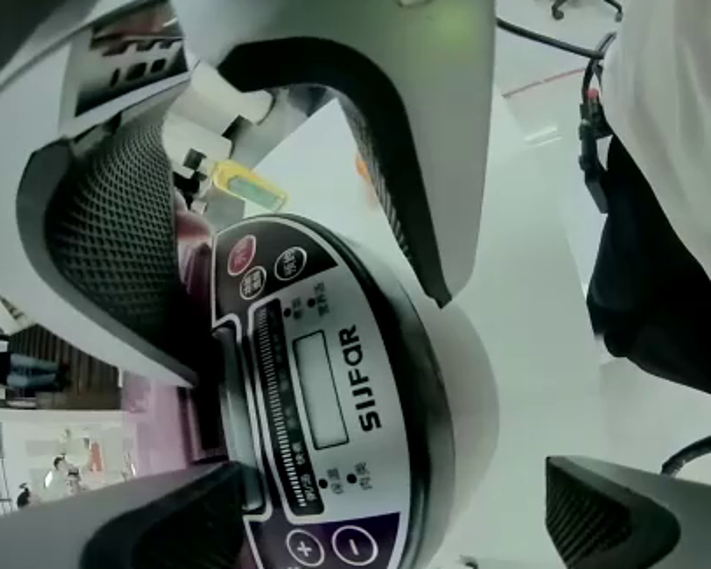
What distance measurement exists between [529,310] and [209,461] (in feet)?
0.88

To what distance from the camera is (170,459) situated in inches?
3.42

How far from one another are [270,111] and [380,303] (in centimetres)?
269.3

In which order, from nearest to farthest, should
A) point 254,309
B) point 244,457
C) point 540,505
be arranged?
point 244,457 < point 254,309 < point 540,505

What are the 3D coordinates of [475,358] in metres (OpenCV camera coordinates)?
(0.121, 0.072, 0.239)

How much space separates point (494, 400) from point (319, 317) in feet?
0.71

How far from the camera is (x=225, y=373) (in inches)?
4.05

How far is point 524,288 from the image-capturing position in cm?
22.6

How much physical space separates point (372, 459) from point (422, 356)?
0.127ft

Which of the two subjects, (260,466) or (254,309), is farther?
(254,309)

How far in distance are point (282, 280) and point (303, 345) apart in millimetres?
30

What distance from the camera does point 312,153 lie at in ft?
1.74

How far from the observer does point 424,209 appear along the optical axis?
0.267 feet

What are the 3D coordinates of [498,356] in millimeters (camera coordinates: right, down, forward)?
(139, 67, 225)

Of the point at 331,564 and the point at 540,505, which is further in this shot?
the point at 540,505

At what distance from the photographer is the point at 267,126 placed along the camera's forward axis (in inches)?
83.31

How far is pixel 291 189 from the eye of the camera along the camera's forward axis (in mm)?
545

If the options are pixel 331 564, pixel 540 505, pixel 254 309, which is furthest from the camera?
pixel 540 505

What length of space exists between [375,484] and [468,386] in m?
0.21

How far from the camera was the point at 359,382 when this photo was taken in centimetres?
7.9

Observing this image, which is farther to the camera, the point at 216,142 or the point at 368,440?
the point at 216,142

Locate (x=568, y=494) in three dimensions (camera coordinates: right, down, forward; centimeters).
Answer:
(6.1, 5.9, 4.6)

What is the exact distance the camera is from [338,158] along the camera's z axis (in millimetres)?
469
